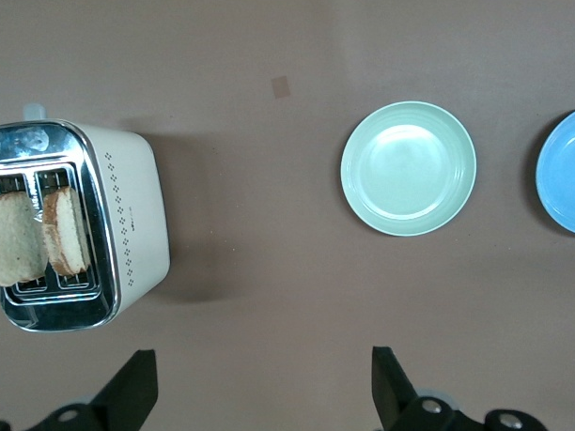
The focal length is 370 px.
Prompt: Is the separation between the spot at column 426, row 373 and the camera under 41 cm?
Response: No

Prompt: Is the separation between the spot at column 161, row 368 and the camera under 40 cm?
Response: No

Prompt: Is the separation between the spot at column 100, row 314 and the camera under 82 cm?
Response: Yes

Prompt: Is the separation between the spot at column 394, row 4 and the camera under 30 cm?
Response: No

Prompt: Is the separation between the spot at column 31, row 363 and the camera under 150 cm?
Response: Yes

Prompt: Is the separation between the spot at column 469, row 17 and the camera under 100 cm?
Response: Yes

